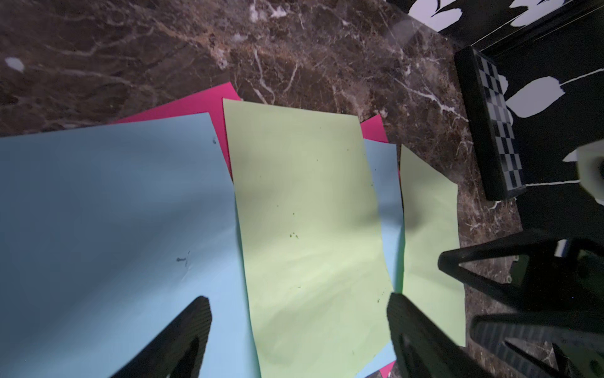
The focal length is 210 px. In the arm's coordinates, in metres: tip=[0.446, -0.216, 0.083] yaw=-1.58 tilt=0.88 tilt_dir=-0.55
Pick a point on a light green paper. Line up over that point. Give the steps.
Light green paper: at (317, 280)
Where the gripper would land: (249, 282)
Gap right in the image ≈ 0.059 m
Gap up in the image ≈ -0.003 m
Image right, in the arm's axes = (cos(yaw), sin(yaw)) = (cos(-1.58), sin(-1.58)) = (-0.009, -1.000)
Image up, in the arm's axes = (-sin(yaw), cos(yaw)) = (1.000, -0.009)
Move = gap right × image right + gap up × image up = 0.059 × (-0.009, -1.000) + (-0.003) × (1.000, -0.009) = (-0.004, -0.059) m
New position = tip + move = (0.446, -0.216) + (-0.004, -0.059) = (0.442, -0.275) m
Distance to move = √((-0.004)² + (-0.059)²) = 0.059 m
Lined up before the move (within 0.02 m)? 0.059 ≥ 0.02, so no
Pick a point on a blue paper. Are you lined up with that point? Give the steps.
Blue paper: at (118, 218)
Where the gripper would land: (249, 282)
Gap right in the image ≈ -0.076 m
Gap up in the image ≈ 0.037 m
Image right, in the arm's axes = (cos(yaw), sin(yaw)) = (cos(-1.58), sin(-1.58)) = (-0.009, -1.000)
Image up, in the arm's axes = (-sin(yaw), cos(yaw)) = (1.000, -0.009)
Move = gap right × image right + gap up × image up = -0.076 × (-0.009, -1.000) + 0.037 × (1.000, -0.009) = (0.038, 0.076) m
New position = tip + move = (0.446, -0.216) + (0.038, 0.076) = (0.484, -0.140) m
Distance to move = √(0.038² + 0.076²) = 0.085 m
Lined up (within 0.02 m)? 0.085 ≥ 0.02, so no
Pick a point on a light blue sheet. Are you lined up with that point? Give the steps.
Light blue sheet: at (380, 151)
Where the gripper would land: (249, 282)
Gap right in the image ≈ 0.154 m
Gap up in the image ≈ 0.121 m
Image right, in the arm's axes = (cos(yaw), sin(yaw)) = (cos(-1.58), sin(-1.58)) = (-0.009, -1.000)
Image up, in the arm's axes = (-sin(yaw), cos(yaw)) = (1.000, -0.009)
Move = gap right × image right + gap up × image up = 0.154 × (-0.009, -1.000) + 0.121 × (1.000, -0.009) = (0.120, -0.155) m
New position = tip + move = (0.446, -0.216) + (0.120, -0.155) = (0.566, -0.371) m
Distance to move = √(0.120² + (-0.155)²) = 0.196 m
Lined up (within 0.02 m)? 0.196 ≥ 0.02, so no
